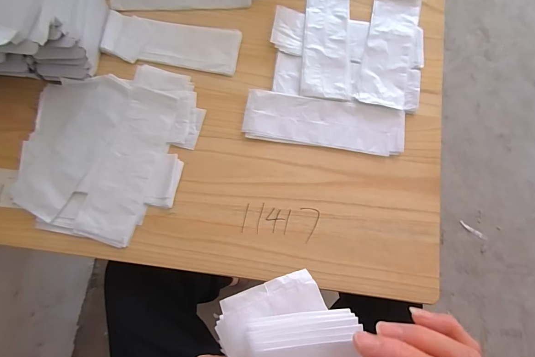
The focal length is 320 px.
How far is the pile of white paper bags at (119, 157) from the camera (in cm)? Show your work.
Opposite edges: (150, 67), (105, 244)
True size ~ 29.4 cm
Apparent size = sqrt((150 - 105)**2 + (244 - 67)**2) = 183 px
Distance from the camera = focal length * true size / apparent size = 320 * 29.4 / 183 = 51.4 cm
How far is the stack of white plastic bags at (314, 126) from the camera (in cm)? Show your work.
Opposite edges: (243, 114), (404, 135)
True size ~ 27.3 cm
Apparent size = sqrt((404 - 243)**2 + (135 - 114)**2) = 162 px
Distance from the camera = focal length * true size / apparent size = 320 * 27.3 / 162 = 53.9 cm
